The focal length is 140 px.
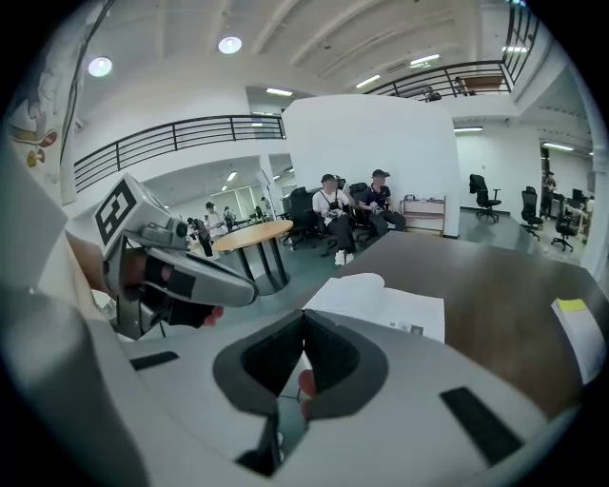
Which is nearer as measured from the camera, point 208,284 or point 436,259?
point 208,284

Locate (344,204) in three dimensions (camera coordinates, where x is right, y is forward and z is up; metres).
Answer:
(0.648, 2.136, 0.558)

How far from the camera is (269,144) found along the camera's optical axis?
3749 mm

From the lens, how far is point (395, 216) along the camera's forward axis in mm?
1935

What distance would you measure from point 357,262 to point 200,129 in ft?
15.208

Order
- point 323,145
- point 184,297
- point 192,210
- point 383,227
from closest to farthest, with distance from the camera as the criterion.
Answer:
1. point 184,297
2. point 383,227
3. point 323,145
4. point 192,210

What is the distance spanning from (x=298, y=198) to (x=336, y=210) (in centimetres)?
121.7

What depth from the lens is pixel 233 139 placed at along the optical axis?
323.2 centimetres

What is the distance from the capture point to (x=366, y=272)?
0.505 metres

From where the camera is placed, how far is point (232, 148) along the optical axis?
126.75 inches

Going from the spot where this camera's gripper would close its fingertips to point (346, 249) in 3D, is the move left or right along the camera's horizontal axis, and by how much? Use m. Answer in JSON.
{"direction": "right", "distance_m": 0.578}

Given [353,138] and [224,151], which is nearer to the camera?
[353,138]

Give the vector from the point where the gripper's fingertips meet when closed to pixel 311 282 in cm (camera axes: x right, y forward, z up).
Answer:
(11.8, 168.2, -48.1)

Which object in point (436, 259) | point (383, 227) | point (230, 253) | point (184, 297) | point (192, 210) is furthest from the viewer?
point (192, 210)

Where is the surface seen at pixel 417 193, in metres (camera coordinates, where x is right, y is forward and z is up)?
(1.890, 1.951, 0.771)

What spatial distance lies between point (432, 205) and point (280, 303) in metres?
2.618

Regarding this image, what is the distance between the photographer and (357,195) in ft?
8.525

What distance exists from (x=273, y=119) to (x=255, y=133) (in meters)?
1.041

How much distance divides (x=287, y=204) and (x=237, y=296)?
383.6 centimetres

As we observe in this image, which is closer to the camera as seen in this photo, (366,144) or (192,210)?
(366,144)

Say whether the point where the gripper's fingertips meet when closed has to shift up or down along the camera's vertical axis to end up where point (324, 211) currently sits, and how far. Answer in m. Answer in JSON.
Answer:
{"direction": "up", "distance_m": 0.473}

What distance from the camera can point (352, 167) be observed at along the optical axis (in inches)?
107.65

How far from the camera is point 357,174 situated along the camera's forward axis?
8.873 ft

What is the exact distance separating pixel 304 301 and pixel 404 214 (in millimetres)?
2536

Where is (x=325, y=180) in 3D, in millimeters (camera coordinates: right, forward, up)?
(325, 1937, 849)

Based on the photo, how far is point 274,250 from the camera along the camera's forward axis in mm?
1733

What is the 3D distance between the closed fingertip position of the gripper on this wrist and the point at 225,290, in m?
0.062
